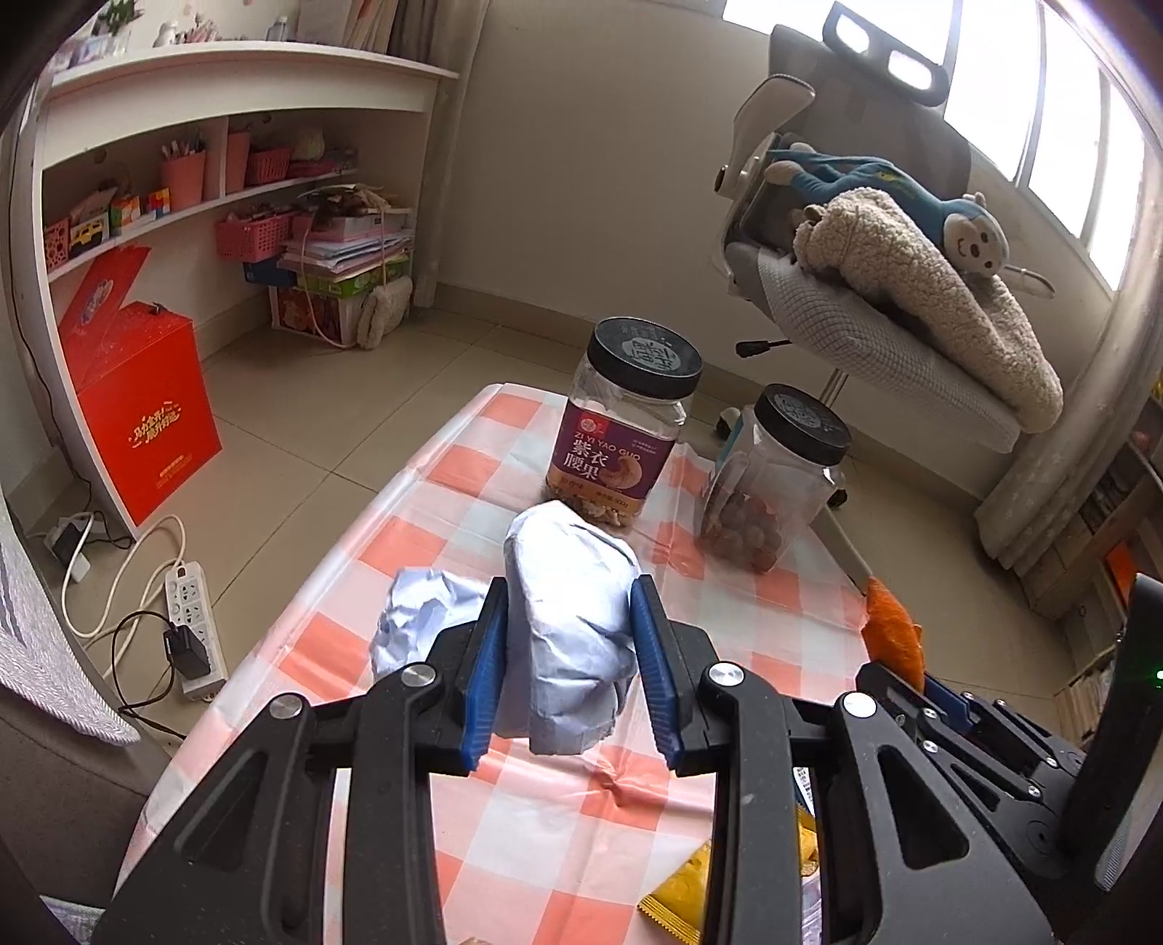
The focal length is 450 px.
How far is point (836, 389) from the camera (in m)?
0.680
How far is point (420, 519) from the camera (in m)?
0.376
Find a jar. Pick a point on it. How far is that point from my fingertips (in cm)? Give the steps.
Where the fingertips would meet: pixel (571, 598), depth ≈ 13.1 cm
Jar: pixel (636, 379), depth ≈ 31.8 cm
Forward = object depth − fingertip depth = 31.8 − 13.1 = 18.7 cm
Right of the fingertips ≈ 4.7 cm
Down from the fingertips ≈ -10.9 cm
Distance = √(forward² + right² + down²) = √(18.7² + 4.7² + (-10.9)²) = 22.1 cm
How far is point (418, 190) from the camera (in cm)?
97.4
